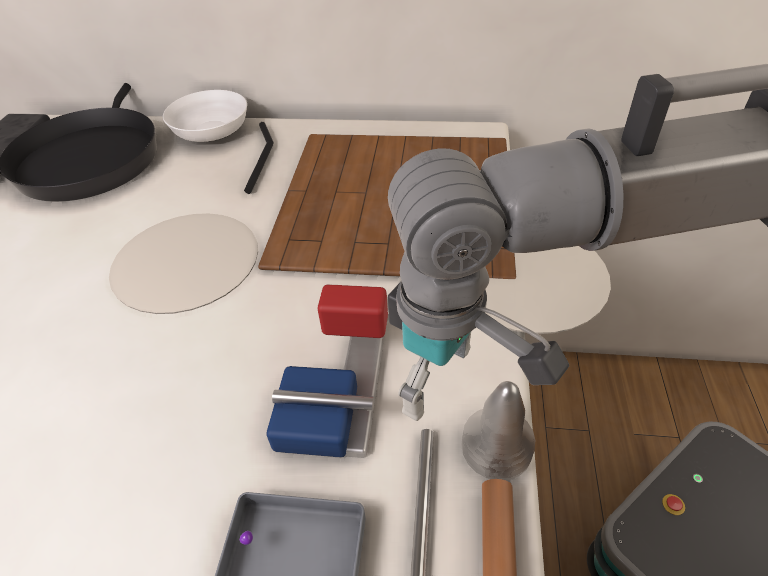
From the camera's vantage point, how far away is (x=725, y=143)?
0.368 meters

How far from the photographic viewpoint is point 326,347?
84.5cm

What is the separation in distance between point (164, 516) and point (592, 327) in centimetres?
148.2

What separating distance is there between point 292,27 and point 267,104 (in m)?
0.205

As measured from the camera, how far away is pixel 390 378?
2.624ft

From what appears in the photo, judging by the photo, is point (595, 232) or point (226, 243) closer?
point (595, 232)

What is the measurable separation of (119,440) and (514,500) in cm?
51.9

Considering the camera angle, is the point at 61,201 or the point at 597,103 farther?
the point at 597,103

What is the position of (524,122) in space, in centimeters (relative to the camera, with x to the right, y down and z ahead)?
(33.4, -39.3, 132.8)

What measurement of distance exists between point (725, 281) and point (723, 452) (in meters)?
0.519

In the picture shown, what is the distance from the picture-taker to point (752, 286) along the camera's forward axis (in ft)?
5.284

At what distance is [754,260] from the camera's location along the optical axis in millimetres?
1543

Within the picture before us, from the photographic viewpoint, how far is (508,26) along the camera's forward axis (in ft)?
3.861

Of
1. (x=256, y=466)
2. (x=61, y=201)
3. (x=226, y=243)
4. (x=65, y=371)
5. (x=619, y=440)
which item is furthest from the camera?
(x=619, y=440)

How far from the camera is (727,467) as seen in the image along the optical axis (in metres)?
1.317

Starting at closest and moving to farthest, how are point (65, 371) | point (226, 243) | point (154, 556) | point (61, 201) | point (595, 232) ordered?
point (595, 232) → point (154, 556) → point (65, 371) → point (226, 243) → point (61, 201)

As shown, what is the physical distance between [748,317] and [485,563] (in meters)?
1.504

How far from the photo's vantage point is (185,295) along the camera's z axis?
930mm

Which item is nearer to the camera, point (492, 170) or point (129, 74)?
point (492, 170)

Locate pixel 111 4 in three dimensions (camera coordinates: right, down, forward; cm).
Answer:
(-60.4, -62.8, 123.8)

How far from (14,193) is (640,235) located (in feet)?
4.072

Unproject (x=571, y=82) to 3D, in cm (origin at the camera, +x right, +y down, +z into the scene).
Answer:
(41.9, -45.9, 124.7)

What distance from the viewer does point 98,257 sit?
1.013 m
